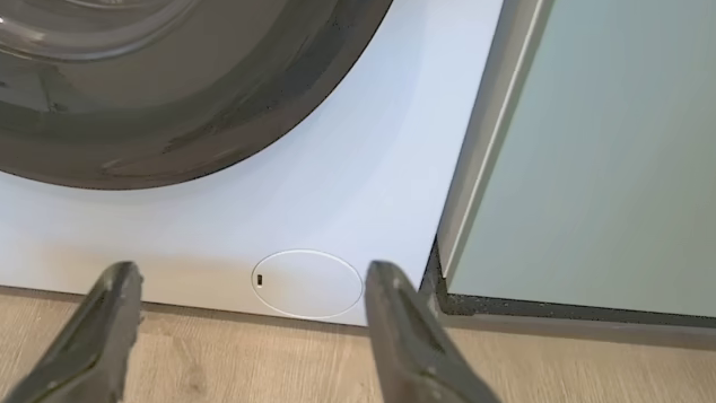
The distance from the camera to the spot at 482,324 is 68.2 centimeters.
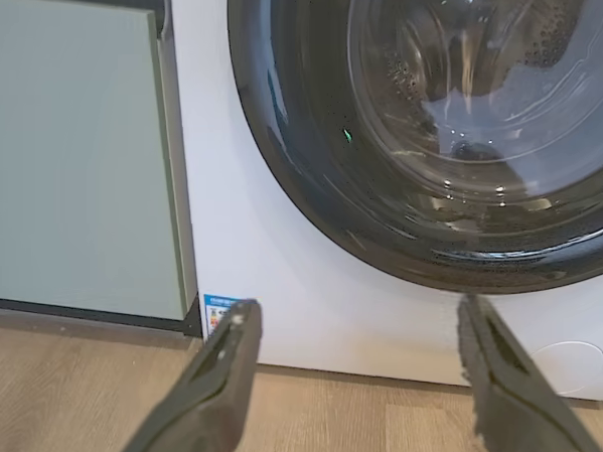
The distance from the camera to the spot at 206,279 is 61.5 centimeters.
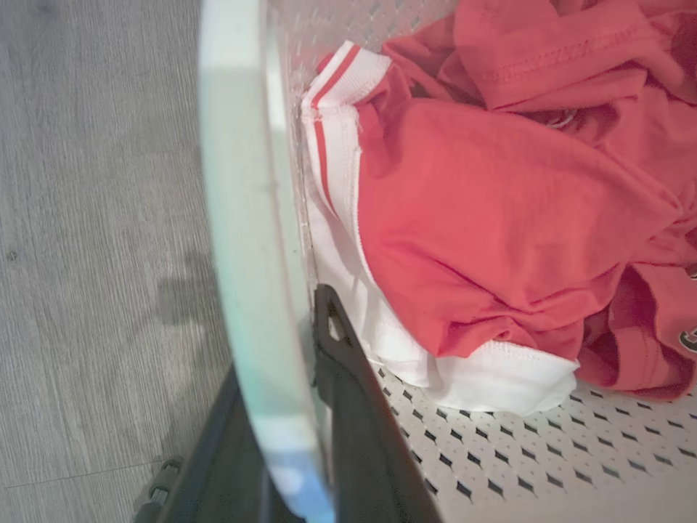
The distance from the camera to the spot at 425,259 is 15.6 centimeters.
